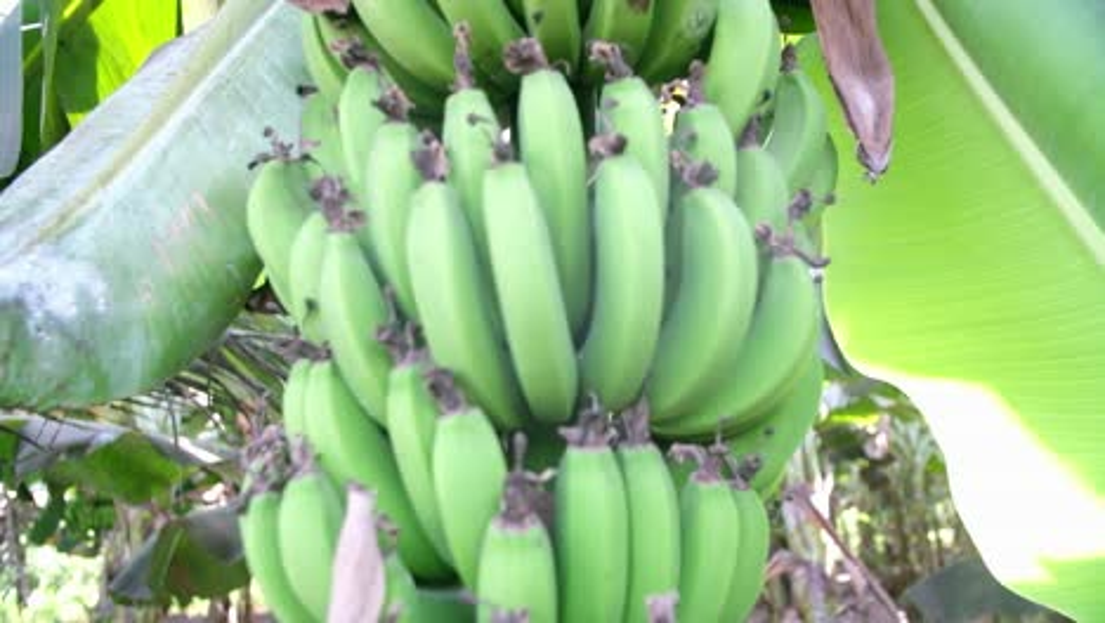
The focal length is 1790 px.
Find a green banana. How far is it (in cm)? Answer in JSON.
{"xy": [556, 171], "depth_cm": 93.5}
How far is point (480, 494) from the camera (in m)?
0.855
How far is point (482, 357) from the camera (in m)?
0.895
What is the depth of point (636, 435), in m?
0.896
